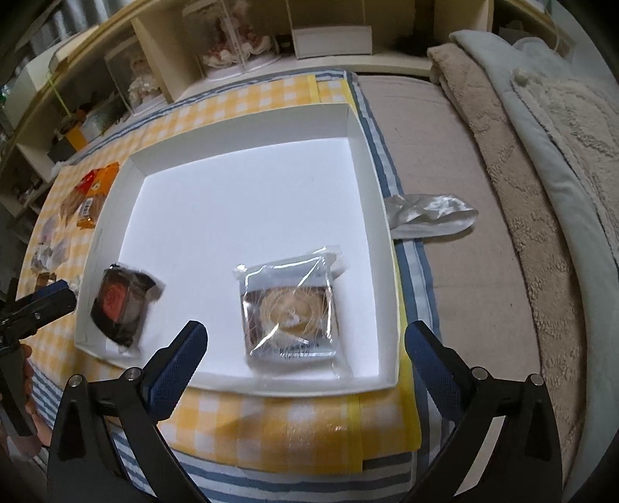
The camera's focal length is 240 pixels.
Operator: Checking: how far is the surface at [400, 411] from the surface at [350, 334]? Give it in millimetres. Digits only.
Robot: 73
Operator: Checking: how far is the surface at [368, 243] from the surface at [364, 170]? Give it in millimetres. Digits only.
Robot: 64
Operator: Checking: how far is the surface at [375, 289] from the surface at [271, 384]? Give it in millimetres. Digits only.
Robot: 107
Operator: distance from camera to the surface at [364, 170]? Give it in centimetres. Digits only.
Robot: 19.7
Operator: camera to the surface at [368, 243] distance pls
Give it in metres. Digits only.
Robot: 0.199
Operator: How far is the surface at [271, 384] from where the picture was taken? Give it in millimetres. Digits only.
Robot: 157
